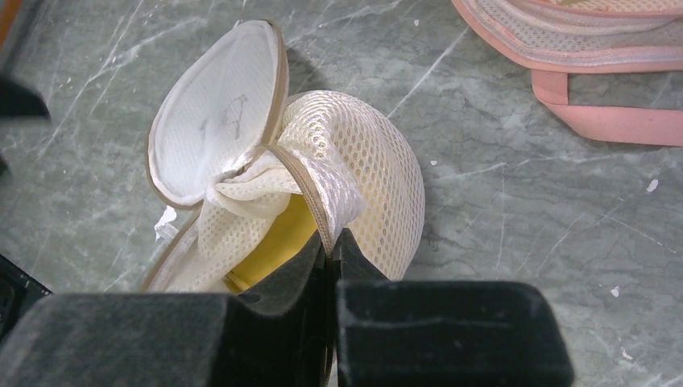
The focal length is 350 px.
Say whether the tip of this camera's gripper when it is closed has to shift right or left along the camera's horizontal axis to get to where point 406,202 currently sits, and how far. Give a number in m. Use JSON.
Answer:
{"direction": "right", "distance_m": 0.039}

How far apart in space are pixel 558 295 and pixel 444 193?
0.094 meters

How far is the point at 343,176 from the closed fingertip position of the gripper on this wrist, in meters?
0.025

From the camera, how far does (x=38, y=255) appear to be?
371 millimetres

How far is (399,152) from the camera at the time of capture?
8.01 inches

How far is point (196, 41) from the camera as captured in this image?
33.0 centimetres

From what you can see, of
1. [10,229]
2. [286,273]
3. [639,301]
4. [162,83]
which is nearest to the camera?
[286,273]

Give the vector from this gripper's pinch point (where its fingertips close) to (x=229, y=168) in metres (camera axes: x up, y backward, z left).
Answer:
(0.034, -0.080, 0.072)

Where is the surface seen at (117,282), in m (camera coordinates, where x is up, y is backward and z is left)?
(-0.087, -0.332, 0.221)

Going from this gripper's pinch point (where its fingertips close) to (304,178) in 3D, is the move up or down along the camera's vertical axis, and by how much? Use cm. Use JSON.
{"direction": "up", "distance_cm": 2.4}

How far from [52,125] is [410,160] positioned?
408mm

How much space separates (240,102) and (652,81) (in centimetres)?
27.1

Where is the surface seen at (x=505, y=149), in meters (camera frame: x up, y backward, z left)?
(0.028, -0.234, -0.106)

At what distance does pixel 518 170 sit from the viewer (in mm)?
231

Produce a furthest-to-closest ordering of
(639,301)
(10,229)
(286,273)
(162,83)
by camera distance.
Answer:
(10,229) → (162,83) → (639,301) → (286,273)

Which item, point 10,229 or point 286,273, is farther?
point 10,229

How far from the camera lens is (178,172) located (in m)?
0.274

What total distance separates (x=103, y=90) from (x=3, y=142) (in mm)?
164

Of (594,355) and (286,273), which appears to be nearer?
(286,273)

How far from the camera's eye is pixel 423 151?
0.826 feet

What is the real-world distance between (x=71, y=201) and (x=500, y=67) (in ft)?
1.397

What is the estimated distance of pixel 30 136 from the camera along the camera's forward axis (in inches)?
15.52

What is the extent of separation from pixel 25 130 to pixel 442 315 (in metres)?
0.534

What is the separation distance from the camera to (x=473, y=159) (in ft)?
0.789

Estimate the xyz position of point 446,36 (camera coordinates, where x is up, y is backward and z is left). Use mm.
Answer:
(114, -255, -72)

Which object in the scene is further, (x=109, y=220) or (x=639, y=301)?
(x=109, y=220)

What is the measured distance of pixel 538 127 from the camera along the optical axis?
0.229 m
